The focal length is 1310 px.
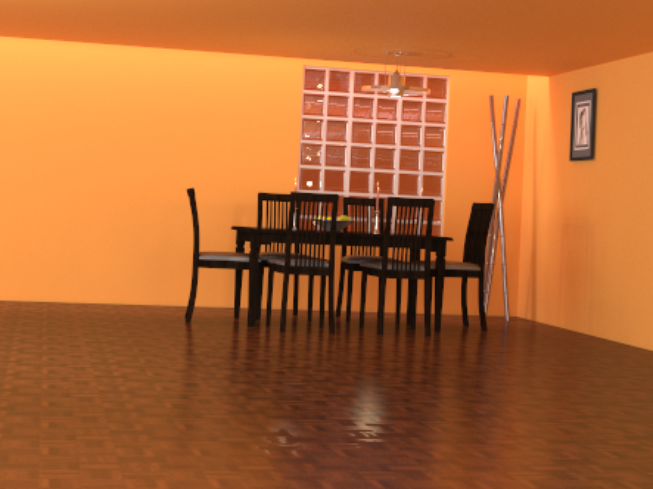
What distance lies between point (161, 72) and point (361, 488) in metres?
5.97

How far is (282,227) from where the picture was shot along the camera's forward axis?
8635 mm

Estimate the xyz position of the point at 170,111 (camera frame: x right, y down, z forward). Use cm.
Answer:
(-107, -92, 896)

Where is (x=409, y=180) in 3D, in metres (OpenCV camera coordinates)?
(0.59, -0.46, 9.35)

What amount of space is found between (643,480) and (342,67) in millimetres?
5923

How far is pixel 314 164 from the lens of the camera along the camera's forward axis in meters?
9.20

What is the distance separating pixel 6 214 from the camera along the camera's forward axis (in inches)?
345

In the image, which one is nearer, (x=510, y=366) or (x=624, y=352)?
(x=510, y=366)

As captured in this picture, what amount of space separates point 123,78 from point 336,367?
3.70 metres

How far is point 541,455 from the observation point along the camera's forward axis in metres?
3.96

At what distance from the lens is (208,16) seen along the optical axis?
6982mm

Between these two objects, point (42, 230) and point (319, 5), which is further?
point (42, 230)

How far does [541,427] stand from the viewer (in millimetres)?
4485

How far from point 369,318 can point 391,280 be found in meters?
0.69

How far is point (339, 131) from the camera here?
9.24m

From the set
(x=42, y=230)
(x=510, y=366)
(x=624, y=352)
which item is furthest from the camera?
(x=42, y=230)

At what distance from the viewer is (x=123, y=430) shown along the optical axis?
405cm

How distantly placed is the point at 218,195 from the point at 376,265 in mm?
1746

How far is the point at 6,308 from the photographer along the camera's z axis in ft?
26.8

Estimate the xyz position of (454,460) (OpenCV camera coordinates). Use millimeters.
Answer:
(370, 620, 3821)

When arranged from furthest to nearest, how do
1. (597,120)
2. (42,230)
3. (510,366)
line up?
(42,230), (597,120), (510,366)

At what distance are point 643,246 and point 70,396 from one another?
13.2ft

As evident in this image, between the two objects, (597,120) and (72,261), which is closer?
(597,120)
